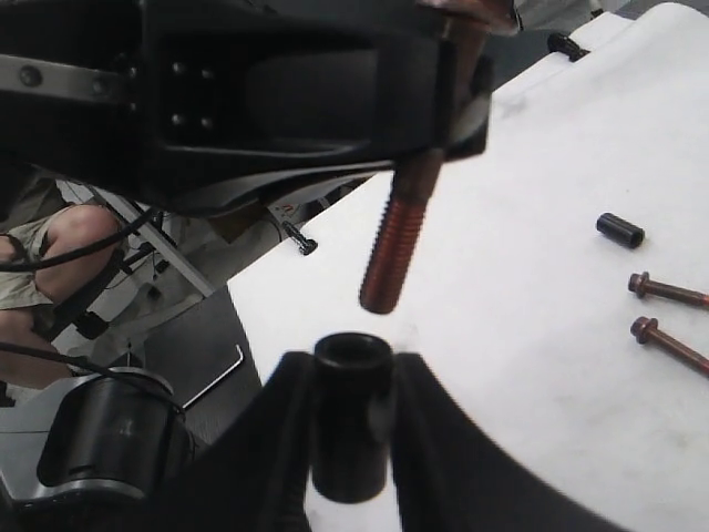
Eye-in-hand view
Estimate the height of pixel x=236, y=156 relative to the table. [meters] 0.31 m
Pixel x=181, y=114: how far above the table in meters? 0.32 m
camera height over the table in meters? 0.36 m
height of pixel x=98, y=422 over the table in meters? 0.16 m
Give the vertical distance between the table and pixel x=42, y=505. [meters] 0.17 m
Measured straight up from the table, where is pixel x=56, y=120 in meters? 0.33 m
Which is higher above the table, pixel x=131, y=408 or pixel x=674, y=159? pixel x=131, y=408
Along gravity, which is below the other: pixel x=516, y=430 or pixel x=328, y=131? pixel x=516, y=430
